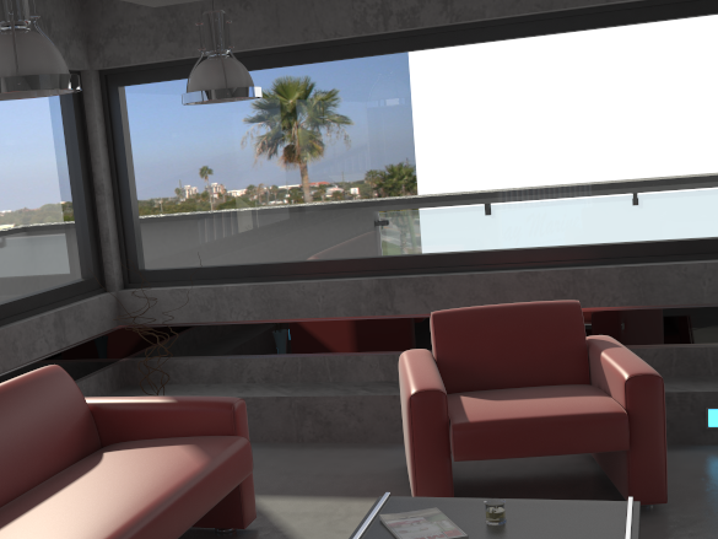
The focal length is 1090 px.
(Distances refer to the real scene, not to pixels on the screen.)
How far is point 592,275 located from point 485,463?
134 centimetres

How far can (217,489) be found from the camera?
4645 millimetres

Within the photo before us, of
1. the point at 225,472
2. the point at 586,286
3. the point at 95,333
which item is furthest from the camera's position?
the point at 95,333

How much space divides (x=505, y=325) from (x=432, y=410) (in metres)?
0.97

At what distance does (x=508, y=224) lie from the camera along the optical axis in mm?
6863

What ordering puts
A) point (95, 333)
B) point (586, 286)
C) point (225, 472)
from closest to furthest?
point (225, 472) → point (586, 286) → point (95, 333)

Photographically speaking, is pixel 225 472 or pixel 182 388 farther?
pixel 182 388

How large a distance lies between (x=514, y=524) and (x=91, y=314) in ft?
12.9

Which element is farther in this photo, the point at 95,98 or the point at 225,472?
the point at 95,98

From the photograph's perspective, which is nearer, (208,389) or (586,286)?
(586,286)

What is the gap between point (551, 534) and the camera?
381 cm

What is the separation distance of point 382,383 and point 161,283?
1713mm

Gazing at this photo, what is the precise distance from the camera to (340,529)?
518cm

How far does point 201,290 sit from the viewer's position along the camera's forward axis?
23.7 ft

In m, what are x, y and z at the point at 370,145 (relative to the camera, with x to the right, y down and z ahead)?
(0.06, -0.78, 7.02)

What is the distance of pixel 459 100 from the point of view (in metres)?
6.84

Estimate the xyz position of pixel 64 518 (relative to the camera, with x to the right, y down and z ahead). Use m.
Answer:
(-1.12, 0.95, 4.02)

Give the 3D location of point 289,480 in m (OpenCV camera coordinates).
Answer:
(-0.39, 1.18, 6.02)

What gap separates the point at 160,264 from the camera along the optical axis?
7.50 metres

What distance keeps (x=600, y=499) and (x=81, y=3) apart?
14.9 feet

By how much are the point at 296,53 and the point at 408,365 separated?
2.40 m

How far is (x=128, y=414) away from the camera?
523 centimetres

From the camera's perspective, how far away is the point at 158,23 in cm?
707
